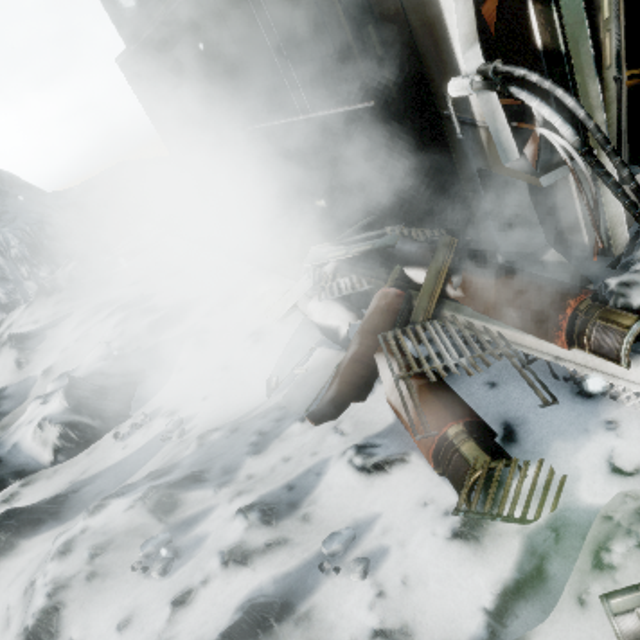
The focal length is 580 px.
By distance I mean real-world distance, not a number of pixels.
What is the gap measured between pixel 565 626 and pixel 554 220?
2548 millimetres

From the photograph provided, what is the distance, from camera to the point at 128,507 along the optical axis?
134 inches

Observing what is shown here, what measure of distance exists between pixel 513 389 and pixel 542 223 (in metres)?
1.33

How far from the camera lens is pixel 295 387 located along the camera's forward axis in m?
4.28

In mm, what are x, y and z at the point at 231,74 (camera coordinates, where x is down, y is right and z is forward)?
(-2644, -953, 6481)

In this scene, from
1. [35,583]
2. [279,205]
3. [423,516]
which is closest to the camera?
[423,516]

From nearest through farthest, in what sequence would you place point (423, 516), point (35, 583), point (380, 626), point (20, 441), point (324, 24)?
1. point (380, 626)
2. point (423, 516)
3. point (35, 583)
4. point (324, 24)
5. point (20, 441)

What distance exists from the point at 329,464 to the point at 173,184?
1402 cm

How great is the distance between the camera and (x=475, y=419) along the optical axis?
112 inches

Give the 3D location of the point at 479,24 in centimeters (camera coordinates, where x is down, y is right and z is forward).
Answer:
(-173, 94, 346)

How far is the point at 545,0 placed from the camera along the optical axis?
9.72ft

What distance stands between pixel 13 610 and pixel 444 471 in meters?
2.80

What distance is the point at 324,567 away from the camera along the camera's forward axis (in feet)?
8.63

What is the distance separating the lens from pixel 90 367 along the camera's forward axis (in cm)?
683

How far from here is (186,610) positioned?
2656mm

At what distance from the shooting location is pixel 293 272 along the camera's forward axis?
6.22 m

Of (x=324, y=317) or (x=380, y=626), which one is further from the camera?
(x=324, y=317)

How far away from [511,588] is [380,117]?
3.53 metres

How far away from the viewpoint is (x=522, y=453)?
9.24 feet

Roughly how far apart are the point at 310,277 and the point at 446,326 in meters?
1.75

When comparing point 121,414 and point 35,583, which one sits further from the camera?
point 121,414

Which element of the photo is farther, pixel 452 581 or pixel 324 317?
pixel 324 317

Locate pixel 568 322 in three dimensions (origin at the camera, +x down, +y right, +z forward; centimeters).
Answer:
(2, 130, 294)
